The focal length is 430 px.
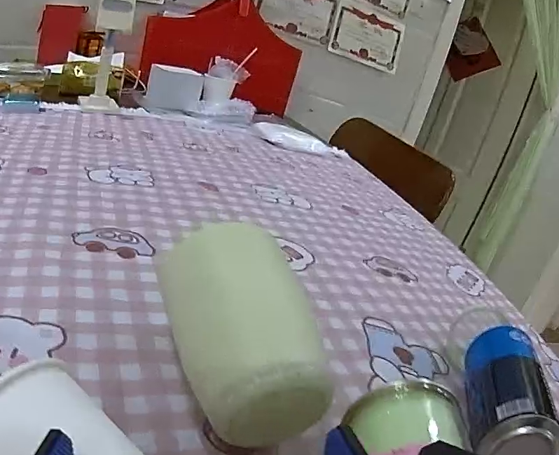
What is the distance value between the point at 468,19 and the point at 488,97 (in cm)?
46.9

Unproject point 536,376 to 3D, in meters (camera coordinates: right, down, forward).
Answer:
(0.185, 0.089, 0.252)

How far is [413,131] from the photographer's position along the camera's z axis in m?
1.66

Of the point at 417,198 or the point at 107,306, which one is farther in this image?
the point at 417,198

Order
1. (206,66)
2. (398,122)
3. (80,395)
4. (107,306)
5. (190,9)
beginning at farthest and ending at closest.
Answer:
(398,122)
(190,9)
(206,66)
(107,306)
(80,395)

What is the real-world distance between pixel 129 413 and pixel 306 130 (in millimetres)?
1012

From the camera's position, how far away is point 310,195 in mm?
614

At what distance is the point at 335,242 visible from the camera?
19.38 inches

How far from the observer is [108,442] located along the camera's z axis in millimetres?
116

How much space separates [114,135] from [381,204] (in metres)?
0.43

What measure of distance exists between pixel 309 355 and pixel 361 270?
273 millimetres

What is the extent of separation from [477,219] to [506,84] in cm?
77.6

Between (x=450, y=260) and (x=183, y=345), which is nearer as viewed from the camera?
(x=183, y=345)

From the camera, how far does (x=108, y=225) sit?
362 millimetres

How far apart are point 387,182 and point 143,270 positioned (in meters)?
0.80

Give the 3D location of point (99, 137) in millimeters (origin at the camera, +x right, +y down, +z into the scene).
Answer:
(-251, -140, 579)

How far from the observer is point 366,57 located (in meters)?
1.44

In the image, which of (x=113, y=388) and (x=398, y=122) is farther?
(x=398, y=122)

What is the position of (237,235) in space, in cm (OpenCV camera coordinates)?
(-2.3, 0.4, 23.8)

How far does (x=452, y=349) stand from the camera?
13.60 inches

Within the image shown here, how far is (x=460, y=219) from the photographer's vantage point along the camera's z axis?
233.2 centimetres

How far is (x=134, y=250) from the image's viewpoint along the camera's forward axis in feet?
1.10

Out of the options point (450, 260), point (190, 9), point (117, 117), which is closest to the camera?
point (450, 260)
